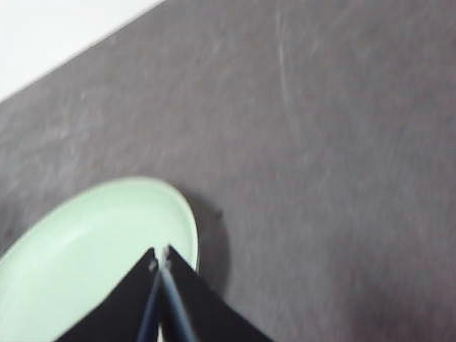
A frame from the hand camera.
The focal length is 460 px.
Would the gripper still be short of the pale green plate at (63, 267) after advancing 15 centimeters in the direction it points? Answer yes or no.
yes
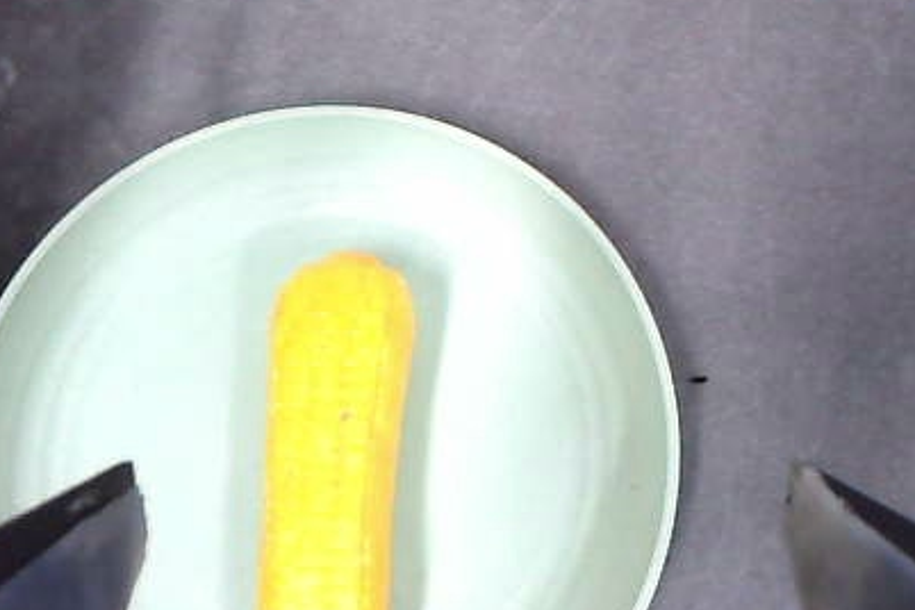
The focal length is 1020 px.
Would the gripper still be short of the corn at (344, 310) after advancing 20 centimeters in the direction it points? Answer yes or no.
no
